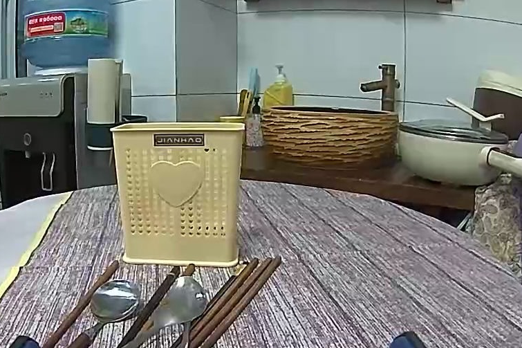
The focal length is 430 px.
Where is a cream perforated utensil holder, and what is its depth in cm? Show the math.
Location: (178, 171)
Endpoints: (118, 191), (238, 195)
Span in pixels = sqrt((238 - 118)^2 + (195 - 191)^2) = 120 px
True span ≈ 13.0 cm
Depth = focal length * true span / span in pixels = 430 * 13.0 / 120 = 46.6 cm
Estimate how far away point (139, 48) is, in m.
1.161
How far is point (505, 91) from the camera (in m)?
0.875
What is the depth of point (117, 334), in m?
0.337
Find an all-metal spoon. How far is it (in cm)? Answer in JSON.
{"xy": [181, 306], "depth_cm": 36.3}
